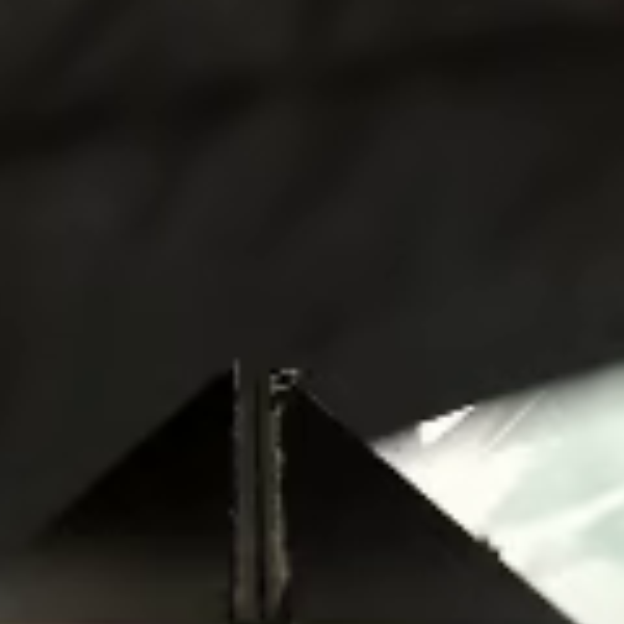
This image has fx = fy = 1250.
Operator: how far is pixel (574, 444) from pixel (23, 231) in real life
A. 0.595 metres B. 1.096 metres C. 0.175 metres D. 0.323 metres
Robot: C
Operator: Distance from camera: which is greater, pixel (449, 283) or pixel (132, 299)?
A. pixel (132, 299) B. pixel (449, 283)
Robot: B
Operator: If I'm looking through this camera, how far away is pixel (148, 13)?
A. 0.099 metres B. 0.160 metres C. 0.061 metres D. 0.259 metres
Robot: D
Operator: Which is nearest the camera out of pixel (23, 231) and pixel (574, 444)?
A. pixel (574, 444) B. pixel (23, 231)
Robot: B
